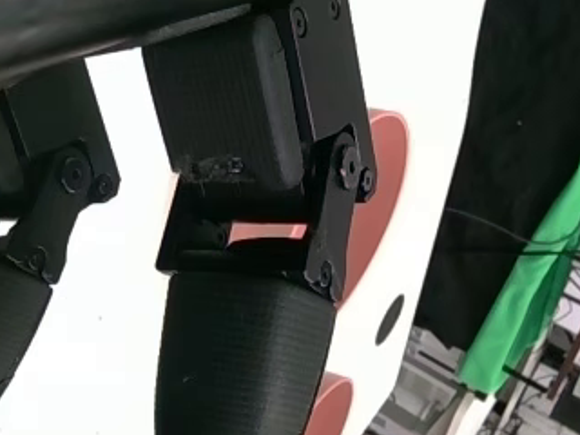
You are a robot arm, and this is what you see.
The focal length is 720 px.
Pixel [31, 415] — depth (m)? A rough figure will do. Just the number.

0.29

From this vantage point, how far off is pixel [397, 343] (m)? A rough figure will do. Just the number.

0.82

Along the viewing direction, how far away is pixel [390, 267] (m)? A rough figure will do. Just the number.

0.66

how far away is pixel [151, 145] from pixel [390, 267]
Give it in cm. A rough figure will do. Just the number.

41

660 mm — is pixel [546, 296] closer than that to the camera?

No

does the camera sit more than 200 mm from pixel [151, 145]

Yes

